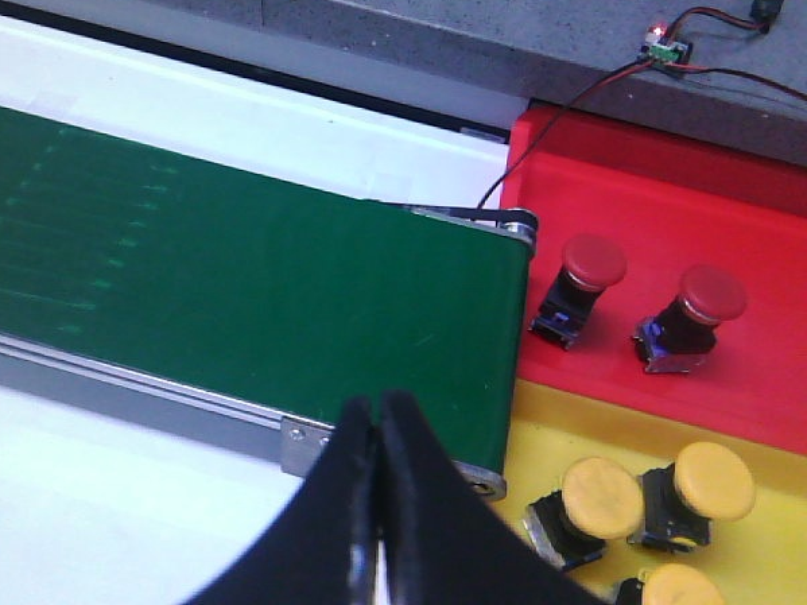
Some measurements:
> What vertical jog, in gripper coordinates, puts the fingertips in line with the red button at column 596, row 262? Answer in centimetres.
down 6.3 centimetres
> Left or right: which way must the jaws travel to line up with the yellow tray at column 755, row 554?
right
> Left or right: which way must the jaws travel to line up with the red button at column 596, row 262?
right
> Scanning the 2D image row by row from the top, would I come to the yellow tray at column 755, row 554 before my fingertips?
no
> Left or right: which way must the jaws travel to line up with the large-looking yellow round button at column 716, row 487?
right
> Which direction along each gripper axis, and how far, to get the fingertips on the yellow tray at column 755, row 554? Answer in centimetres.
right 21.0 centimetres, then down 21.1 centimetres, then forward 19.7 centimetres
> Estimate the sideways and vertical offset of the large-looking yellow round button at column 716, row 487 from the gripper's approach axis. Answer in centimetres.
right 15.7 centimetres, then down 13.6 centimetres
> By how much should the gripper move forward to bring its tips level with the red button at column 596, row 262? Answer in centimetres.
around 26.8 centimetres
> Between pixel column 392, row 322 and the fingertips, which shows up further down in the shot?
the fingertips
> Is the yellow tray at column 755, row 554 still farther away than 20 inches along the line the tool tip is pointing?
no
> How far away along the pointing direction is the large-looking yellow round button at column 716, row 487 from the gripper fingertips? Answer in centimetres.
around 16.1 centimetres
